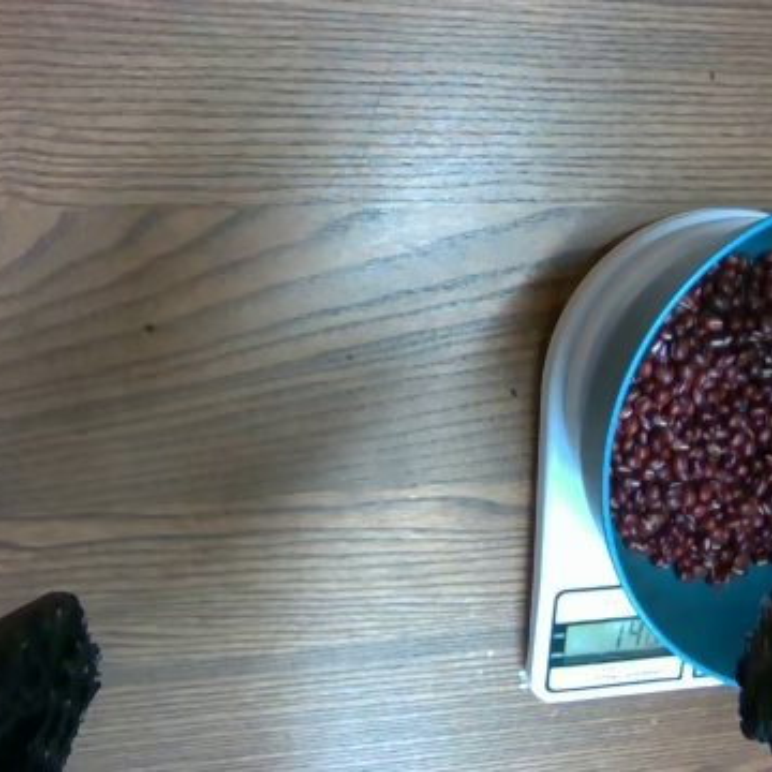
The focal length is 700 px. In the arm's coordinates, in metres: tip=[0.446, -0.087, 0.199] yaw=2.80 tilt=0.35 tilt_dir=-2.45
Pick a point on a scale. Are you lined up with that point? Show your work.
Scale: pixel (595, 652)
Spot straight below the gripper: (341, 393)
Gap right in the image ≈ 0.113 m
Gap up in the image ≈ -0.120 m
Image right, in the arm's axes = (cos(yaw), sin(yaw)) = (cos(2.80), sin(2.80)) = (-0.942, 0.335)
Image up, in the arm's axes = (-sin(yaw), cos(yaw)) = (-0.335, -0.942)
Move = gap right × image right + gap up × image up = 0.113 × (-0.942, 0.335) + (-0.120) × (-0.335, -0.942) = (-0.066, 0.151) m
Goal = tip + move = (0.446, -0.087) + (-0.066, 0.151) = (0.380, 0.064) m
Distance to move = √((-0.066)² + 0.151²) = 0.165 m
Lined up (within 0.02 m)? 0.165 ≥ 0.02, so no
